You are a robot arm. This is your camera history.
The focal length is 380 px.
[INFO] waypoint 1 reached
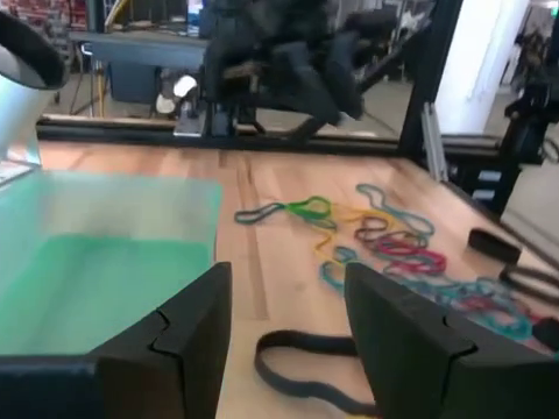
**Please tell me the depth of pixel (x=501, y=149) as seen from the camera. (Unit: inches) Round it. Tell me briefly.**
Somewhere near 30 in.

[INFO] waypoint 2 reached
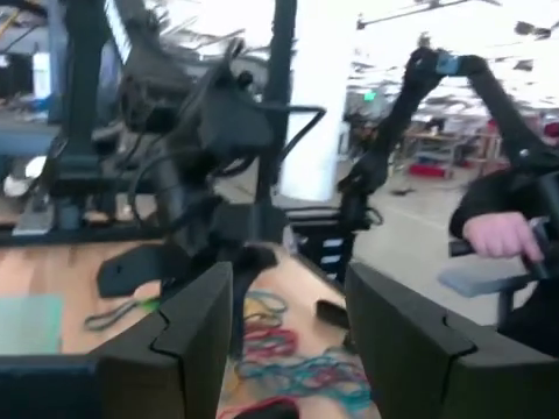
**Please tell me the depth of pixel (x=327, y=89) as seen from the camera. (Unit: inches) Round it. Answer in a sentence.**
That's 120 in.

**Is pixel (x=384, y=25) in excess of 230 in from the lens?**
no

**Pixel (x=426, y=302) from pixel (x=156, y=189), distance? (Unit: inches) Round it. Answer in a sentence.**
My estimate is 11 in.

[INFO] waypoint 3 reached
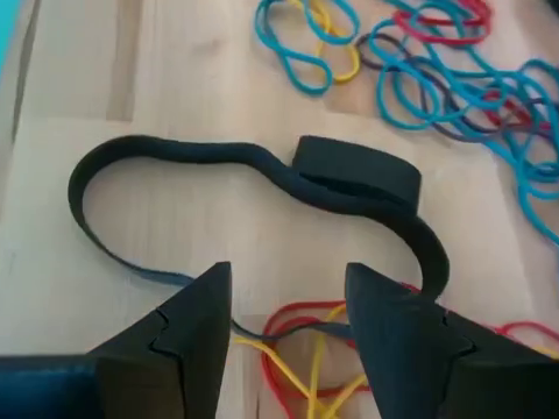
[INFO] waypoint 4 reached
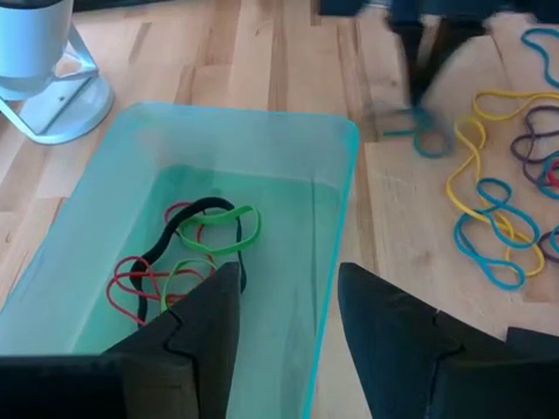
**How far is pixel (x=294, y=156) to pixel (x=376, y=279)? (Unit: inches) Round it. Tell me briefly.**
Close to 8 in.

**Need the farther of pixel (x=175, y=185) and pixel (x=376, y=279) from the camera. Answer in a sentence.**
Pixel (x=175, y=185) is further.

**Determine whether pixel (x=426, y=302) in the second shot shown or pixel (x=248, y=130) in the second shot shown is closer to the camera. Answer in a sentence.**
Pixel (x=426, y=302) in the second shot shown is closer.

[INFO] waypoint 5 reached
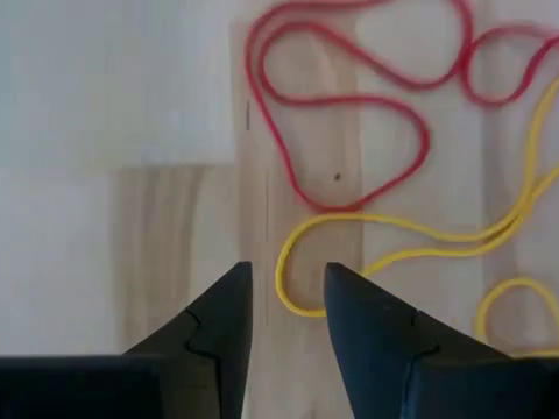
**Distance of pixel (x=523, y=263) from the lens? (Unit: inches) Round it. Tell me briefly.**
Close to 5 in.

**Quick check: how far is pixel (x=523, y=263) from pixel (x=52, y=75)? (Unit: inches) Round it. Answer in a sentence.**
It's about 7 in.

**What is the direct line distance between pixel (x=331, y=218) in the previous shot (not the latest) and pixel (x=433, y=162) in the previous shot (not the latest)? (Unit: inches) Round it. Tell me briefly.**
About 4 in apart.

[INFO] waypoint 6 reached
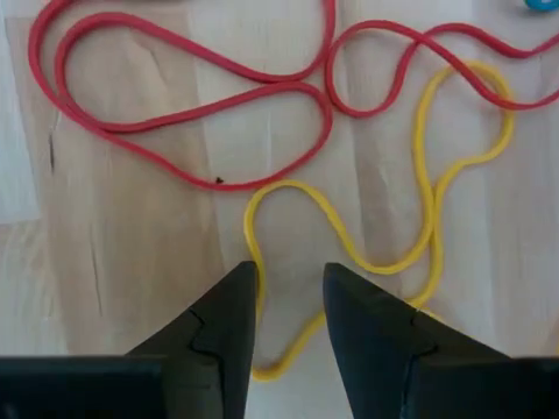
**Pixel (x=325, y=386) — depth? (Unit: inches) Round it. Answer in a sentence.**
Pixel (x=325, y=386) sits about 5 in away.

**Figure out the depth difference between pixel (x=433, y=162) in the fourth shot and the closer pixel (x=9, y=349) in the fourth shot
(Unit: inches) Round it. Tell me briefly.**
Roughly 4 in.

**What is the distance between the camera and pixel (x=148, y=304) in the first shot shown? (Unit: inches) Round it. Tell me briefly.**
Estimated at 12 in.

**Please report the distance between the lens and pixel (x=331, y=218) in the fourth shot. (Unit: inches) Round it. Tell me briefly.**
Roughly 12 in.

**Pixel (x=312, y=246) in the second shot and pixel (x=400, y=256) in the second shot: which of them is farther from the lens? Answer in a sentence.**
That's pixel (x=400, y=256) in the second shot.

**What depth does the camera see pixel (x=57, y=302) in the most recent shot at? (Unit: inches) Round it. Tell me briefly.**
4 in, roughly.

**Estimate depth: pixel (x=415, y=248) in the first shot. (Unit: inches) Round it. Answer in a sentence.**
That's 17 in.

